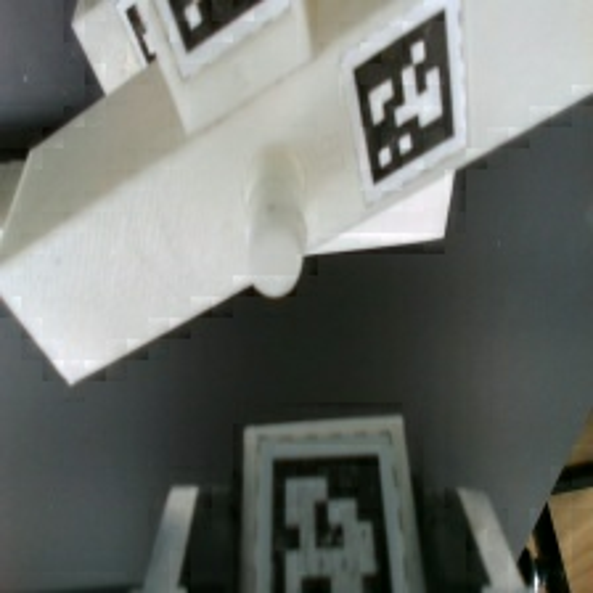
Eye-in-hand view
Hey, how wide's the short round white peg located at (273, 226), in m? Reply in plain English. About 0.011 m.
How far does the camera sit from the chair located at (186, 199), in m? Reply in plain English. I'd estimate 0.102 m.
